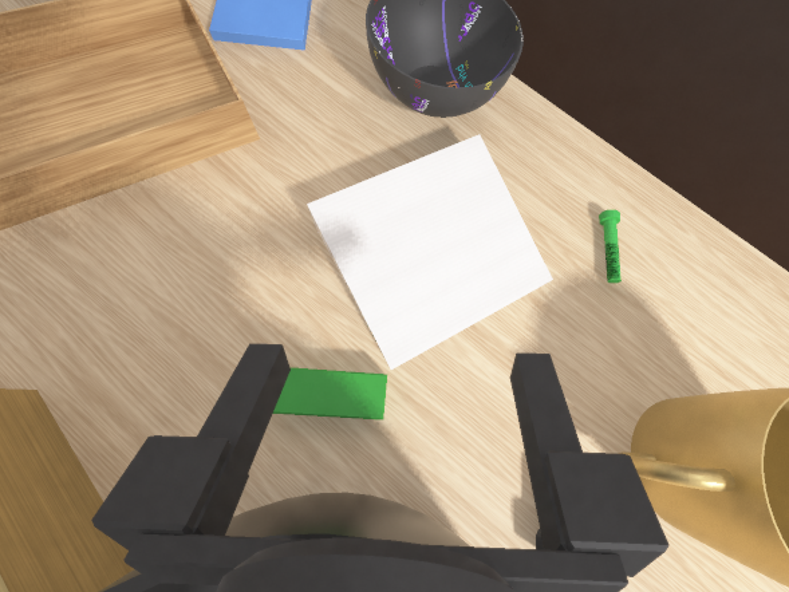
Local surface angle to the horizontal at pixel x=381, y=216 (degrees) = 13 deg
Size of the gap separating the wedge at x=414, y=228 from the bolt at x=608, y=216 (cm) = 4.2 centimetres
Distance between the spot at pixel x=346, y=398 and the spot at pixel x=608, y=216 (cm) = 24.4 centimetres
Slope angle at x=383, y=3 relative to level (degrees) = 84 deg
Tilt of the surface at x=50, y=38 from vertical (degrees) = 0 deg
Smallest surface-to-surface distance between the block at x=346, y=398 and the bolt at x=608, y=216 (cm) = 18.4 centimetres
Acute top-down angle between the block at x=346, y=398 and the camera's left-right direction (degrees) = 5 deg
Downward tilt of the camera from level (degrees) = 74 deg
